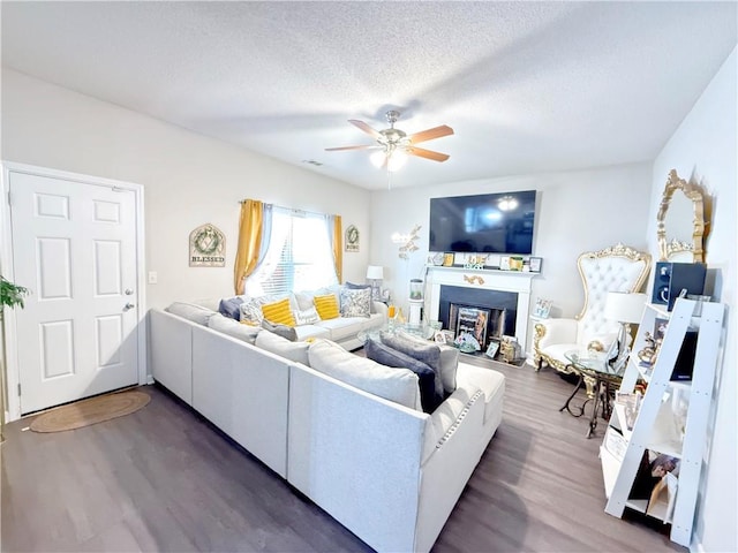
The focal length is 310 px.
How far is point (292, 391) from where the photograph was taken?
1.78 metres

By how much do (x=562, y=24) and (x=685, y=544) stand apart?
9.15 feet

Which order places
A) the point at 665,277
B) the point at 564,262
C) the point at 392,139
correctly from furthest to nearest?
the point at 564,262
the point at 392,139
the point at 665,277

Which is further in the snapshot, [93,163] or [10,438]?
[93,163]

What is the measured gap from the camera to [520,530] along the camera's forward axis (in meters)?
1.66

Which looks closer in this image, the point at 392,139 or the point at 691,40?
the point at 691,40

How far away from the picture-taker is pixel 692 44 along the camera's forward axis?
1690 mm

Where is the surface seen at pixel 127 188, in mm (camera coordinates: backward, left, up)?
(-2914, 2292, 837)

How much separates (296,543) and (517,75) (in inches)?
120

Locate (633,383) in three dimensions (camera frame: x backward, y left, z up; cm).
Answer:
(-233, -200, -81)

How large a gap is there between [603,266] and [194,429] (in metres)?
4.68

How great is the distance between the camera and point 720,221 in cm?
170

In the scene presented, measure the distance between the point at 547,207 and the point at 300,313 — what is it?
3697mm

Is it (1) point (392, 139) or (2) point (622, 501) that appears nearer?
(2) point (622, 501)

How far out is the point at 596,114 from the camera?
2.54 m

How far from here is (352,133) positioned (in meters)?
3.12

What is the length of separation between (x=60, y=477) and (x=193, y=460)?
736mm

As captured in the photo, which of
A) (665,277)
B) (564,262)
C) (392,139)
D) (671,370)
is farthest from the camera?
(564,262)

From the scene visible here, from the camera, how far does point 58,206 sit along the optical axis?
2.56 m

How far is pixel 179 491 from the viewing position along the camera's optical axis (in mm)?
1821

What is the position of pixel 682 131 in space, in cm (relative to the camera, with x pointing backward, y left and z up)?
(-256, -261, 121)

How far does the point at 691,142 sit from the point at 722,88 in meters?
0.59

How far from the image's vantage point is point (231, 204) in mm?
3779
